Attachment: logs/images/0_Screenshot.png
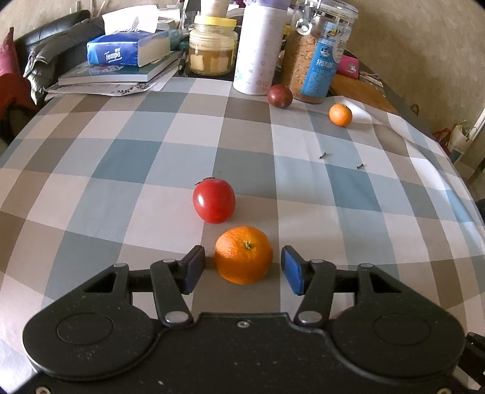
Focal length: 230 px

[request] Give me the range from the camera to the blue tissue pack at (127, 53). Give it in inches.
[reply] 12.4 inches.
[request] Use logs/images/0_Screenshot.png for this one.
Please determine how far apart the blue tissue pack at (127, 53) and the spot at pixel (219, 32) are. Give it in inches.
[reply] 6.9 inches.
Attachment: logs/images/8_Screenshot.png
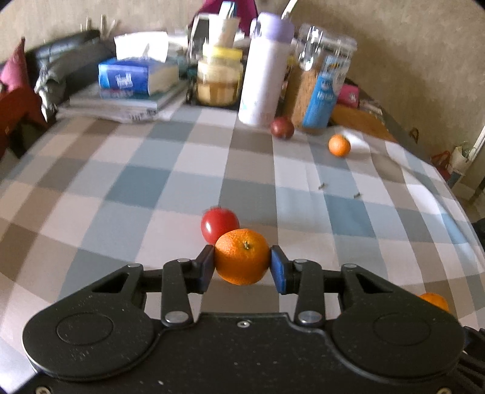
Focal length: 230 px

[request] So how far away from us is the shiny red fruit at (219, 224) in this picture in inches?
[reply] 7.5 inches.
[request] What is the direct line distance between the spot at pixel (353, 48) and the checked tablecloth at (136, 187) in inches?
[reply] 15.4 inches.
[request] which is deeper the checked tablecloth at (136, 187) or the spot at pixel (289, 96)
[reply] The spot at pixel (289, 96).
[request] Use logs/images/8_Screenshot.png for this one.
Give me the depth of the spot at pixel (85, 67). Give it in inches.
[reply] 19.8 inches.
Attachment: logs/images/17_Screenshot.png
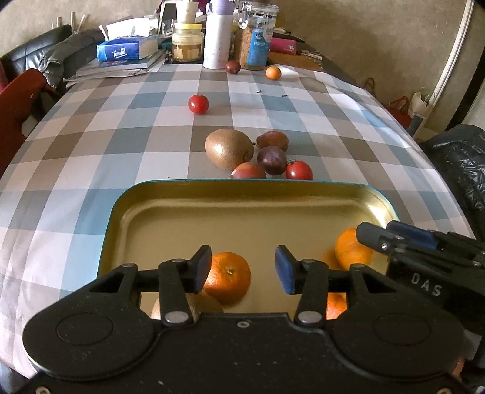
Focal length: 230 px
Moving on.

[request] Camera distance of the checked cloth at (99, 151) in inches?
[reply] 11.0 inches.
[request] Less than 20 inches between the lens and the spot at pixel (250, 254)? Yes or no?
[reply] Yes.
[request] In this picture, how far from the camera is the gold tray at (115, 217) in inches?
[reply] 7.5 inches.
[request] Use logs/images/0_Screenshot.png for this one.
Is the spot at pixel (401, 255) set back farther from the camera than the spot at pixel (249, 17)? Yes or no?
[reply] No.
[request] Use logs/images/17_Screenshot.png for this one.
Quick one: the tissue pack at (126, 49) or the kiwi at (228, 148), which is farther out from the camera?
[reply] The tissue pack.
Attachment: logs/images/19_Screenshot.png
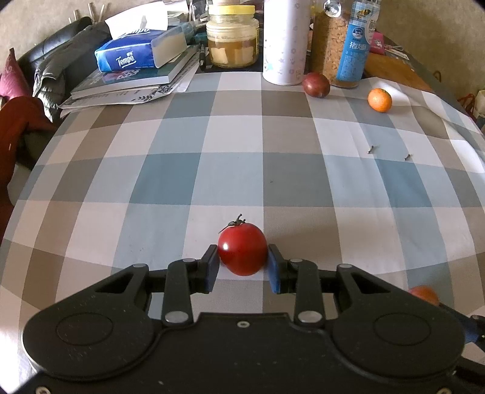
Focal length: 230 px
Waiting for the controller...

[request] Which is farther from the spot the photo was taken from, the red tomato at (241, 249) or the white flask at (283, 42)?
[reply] The white flask.
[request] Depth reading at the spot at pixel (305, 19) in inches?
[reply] 8.9 inches.
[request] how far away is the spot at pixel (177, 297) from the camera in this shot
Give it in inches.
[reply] 2.8 inches.
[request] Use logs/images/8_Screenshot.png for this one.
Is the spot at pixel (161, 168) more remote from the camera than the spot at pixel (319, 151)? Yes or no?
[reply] No.
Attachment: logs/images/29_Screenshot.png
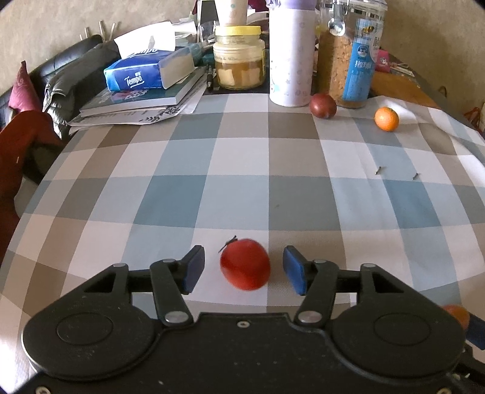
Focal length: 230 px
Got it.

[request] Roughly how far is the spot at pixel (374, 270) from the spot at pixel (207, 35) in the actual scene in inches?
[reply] 25.0 inches.
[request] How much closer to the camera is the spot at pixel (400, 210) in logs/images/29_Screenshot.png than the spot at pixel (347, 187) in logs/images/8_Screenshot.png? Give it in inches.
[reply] 4.2 inches.
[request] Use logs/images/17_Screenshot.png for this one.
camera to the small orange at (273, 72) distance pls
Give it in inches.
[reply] 19.5 inches.
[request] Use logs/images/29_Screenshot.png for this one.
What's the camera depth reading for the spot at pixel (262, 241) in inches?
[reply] 7.3 inches.
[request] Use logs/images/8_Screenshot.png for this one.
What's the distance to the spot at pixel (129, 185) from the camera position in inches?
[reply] 9.5 inches.
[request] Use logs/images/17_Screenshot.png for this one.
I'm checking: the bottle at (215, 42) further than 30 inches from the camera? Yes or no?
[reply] No.
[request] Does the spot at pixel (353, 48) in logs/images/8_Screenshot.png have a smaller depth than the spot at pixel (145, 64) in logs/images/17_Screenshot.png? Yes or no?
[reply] Yes.
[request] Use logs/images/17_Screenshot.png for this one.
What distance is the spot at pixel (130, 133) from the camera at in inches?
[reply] 12.3 inches.
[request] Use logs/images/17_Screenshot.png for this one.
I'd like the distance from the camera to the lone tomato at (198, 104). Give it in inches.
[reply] 13.5 inches.
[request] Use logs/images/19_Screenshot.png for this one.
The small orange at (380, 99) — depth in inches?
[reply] 10.4 inches.
